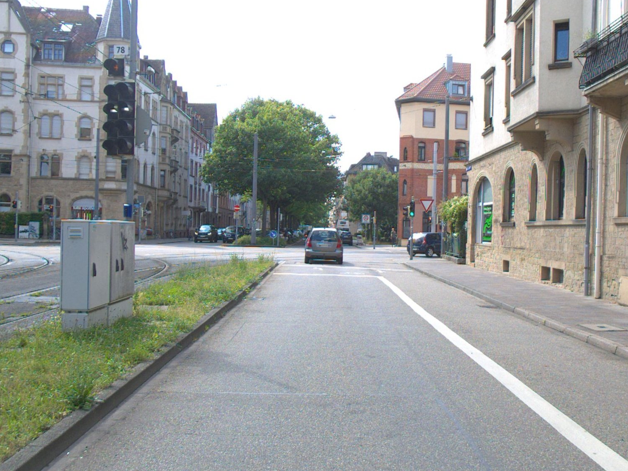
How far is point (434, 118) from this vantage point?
69.3 m

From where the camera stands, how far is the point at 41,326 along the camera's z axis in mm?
9221

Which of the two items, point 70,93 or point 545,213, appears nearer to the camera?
point 545,213

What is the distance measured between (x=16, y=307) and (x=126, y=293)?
315 cm

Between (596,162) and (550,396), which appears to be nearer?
(550,396)

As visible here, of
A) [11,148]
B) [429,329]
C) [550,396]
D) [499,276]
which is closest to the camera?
[550,396]

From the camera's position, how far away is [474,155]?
29.9 metres

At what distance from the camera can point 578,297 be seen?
16.0 meters

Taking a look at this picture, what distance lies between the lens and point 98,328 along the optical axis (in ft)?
27.7

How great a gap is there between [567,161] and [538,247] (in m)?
3.32

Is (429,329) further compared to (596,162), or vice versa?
(596,162)

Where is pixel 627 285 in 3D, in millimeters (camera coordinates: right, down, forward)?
(6813, 1038, 14530)

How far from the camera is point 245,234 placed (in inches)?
2719

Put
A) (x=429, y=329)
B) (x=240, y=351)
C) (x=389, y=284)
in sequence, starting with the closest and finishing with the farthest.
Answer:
(x=240, y=351) → (x=429, y=329) → (x=389, y=284)

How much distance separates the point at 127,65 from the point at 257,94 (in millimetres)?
69566

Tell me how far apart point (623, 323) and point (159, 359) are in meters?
8.34

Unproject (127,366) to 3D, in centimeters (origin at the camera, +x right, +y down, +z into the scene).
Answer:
(-193, 129, 708)

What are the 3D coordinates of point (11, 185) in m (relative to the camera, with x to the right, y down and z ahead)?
(-27.99, -4.43, 63.54)

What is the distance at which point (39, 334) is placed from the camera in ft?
26.5

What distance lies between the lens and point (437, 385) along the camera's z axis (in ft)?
22.6

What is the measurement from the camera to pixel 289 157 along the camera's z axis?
63.4m

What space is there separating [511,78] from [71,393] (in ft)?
59.3

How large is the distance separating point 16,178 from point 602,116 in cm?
5877
